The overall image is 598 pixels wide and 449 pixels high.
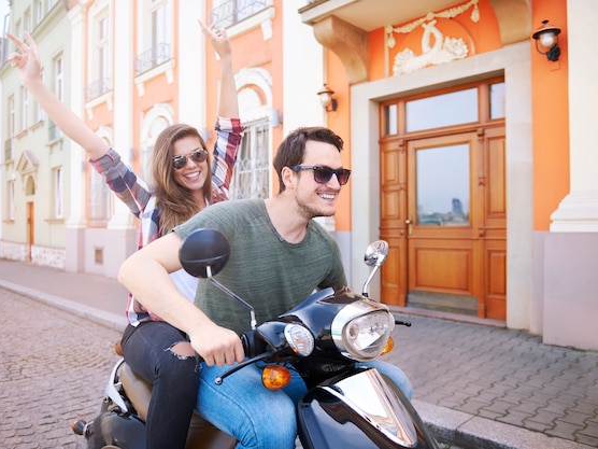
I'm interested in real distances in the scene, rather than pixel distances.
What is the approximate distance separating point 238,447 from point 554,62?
18.6 ft

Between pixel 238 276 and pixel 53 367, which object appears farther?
pixel 53 367

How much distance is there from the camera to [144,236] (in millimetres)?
2586

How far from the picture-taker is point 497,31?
246 inches

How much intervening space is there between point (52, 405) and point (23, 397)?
379 mm

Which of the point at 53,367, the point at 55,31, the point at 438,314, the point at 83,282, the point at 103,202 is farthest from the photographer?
the point at 55,31

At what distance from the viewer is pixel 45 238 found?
60.0 ft

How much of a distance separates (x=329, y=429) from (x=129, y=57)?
13710 millimetres

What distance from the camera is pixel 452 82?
6695mm

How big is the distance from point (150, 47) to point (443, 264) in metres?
9.73

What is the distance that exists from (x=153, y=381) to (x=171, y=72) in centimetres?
1099

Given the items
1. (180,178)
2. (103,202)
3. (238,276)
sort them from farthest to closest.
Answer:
(103,202) > (180,178) > (238,276)

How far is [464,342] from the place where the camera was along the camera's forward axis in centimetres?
545

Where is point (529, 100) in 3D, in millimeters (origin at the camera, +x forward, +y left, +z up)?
(5894, -2741, 1470)

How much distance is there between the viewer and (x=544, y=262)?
530cm

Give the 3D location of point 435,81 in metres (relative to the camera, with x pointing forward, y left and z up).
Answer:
(6.75, -1.85, 1.95)

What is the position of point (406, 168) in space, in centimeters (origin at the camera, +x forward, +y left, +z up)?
(748, -161, 84)

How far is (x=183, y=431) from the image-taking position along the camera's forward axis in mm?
1642

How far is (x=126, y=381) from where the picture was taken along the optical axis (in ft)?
6.57

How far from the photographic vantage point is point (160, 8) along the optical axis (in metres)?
12.6

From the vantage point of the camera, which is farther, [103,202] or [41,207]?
[41,207]

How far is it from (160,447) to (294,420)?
1.65 feet

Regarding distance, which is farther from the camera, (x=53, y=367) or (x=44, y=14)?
(x=44, y=14)
